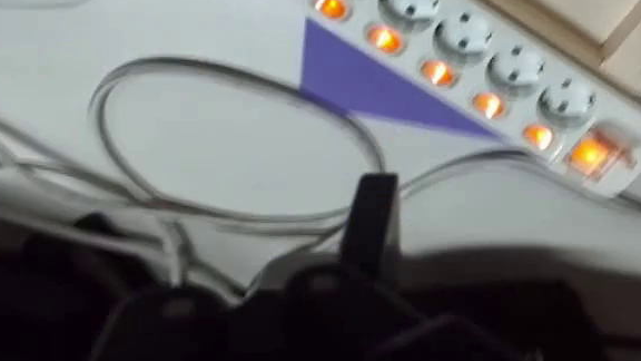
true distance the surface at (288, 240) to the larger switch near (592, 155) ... 264 mm
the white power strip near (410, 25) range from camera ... 531 mm
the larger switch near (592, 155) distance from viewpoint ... 548 mm
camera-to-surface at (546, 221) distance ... 630 mm
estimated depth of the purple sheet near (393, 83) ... 591 mm
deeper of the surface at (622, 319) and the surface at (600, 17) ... The surface at (622, 319)
